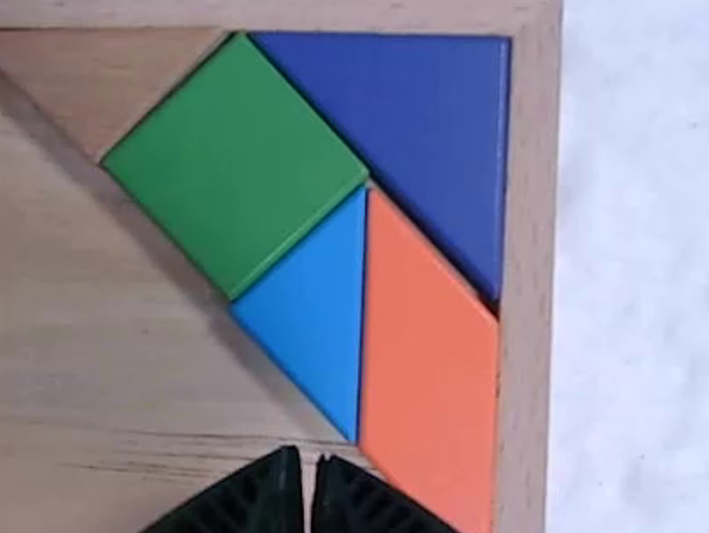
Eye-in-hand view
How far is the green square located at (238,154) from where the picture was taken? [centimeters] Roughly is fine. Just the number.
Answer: 14
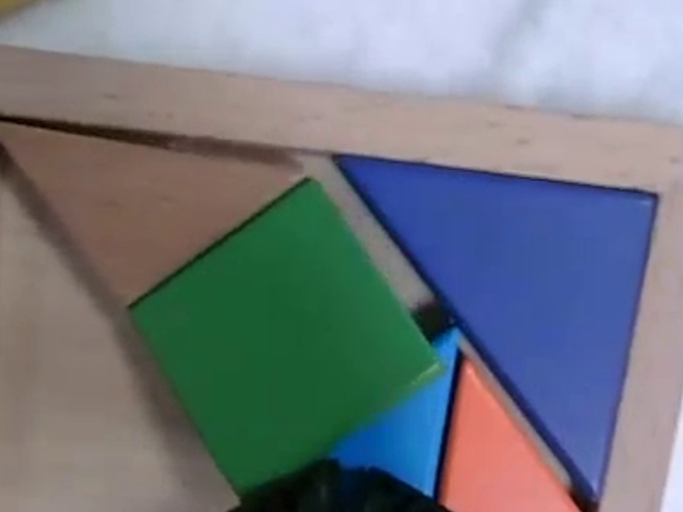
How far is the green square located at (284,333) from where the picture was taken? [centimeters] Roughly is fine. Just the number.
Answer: 12
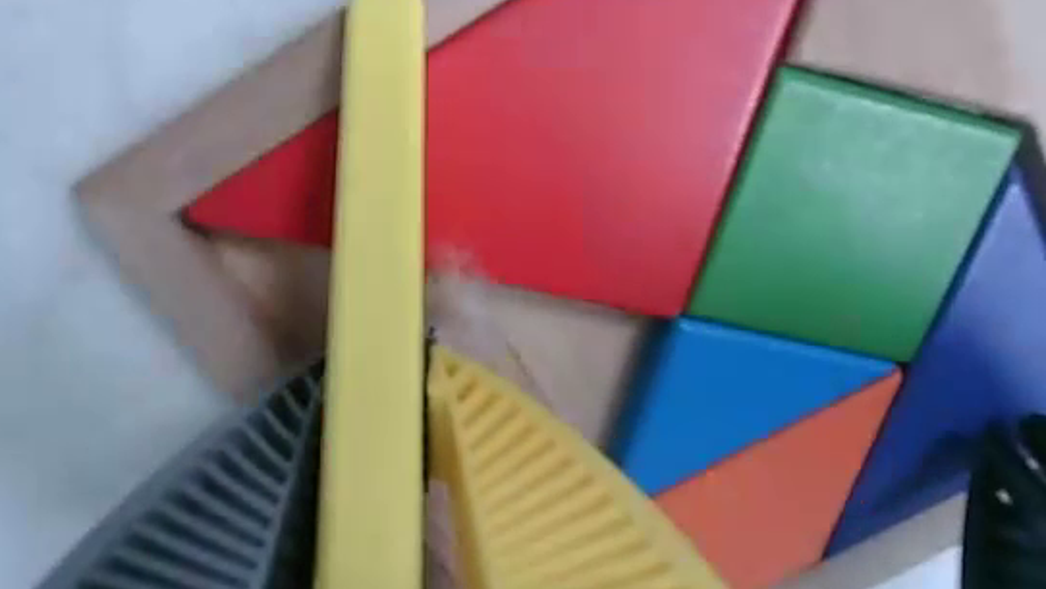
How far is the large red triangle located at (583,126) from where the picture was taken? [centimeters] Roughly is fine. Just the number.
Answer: 11
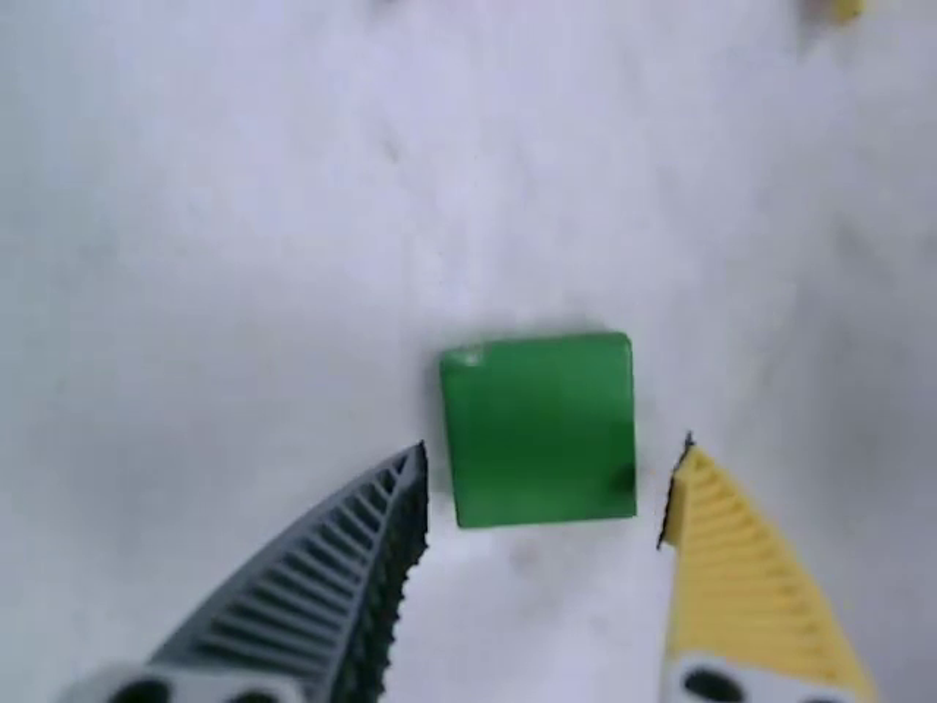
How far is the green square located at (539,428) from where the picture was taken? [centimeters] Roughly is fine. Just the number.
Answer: 12
